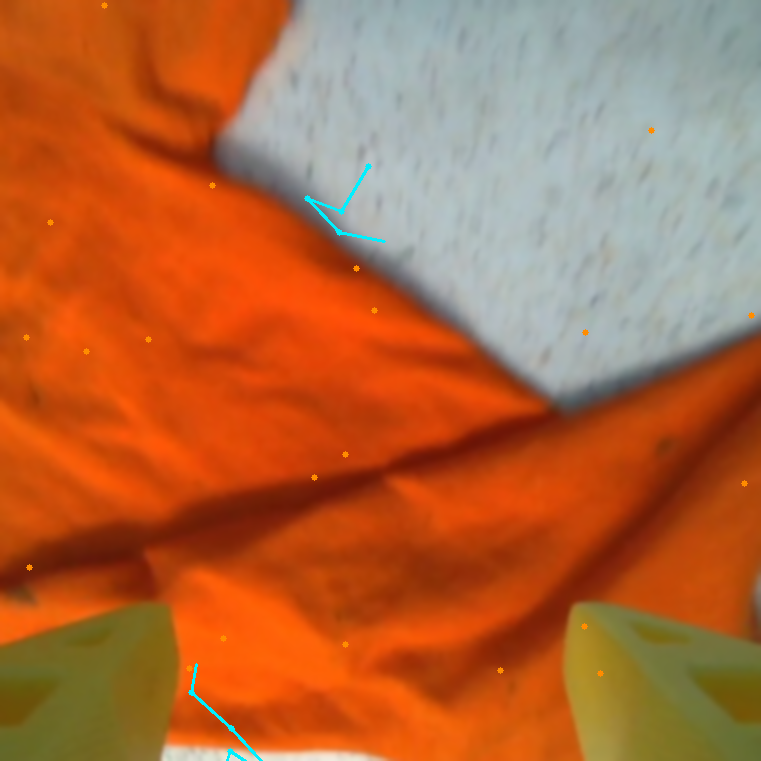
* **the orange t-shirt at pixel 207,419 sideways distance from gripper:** 6.2 centimeters to the left
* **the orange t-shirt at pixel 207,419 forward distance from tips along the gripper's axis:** 15.9 centimeters
